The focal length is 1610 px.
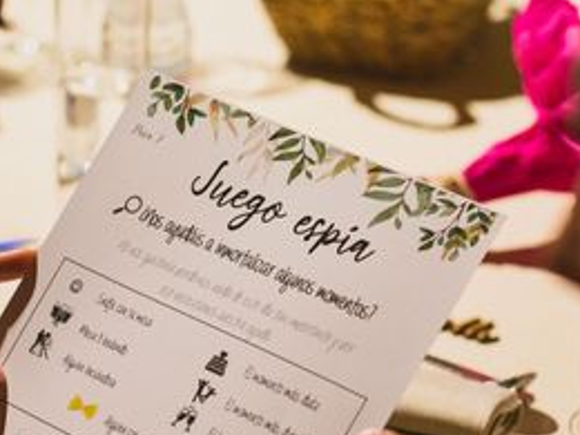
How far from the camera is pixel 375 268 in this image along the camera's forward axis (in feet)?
2.97

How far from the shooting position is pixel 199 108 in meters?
1.01

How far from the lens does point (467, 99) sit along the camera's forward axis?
5.31ft

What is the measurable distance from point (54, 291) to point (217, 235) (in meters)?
0.12

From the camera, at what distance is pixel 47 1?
186 cm

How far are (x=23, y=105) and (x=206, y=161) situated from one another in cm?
65

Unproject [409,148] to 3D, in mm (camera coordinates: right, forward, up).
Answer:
(111, 1493, 64)

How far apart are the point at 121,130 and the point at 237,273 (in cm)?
15

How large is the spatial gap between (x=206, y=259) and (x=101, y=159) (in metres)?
0.11

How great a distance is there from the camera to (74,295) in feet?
3.26

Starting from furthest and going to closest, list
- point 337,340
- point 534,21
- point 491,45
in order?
point 491,45 > point 534,21 > point 337,340

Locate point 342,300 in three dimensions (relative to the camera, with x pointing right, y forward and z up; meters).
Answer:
(0.03, 0.90, -0.05)

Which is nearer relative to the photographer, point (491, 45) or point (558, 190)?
point (558, 190)

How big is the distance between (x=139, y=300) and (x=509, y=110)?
0.71m

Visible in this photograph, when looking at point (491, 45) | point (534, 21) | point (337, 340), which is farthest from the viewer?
point (491, 45)

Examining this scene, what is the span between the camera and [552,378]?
114cm

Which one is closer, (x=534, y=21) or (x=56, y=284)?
(x=56, y=284)

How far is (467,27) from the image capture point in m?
1.62

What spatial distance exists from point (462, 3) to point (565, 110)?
17.0 inches

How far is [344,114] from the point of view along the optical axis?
5.14 feet

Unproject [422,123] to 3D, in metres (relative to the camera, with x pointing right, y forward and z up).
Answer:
(0.13, 1.55, 0.09)

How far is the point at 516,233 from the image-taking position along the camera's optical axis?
1346 mm
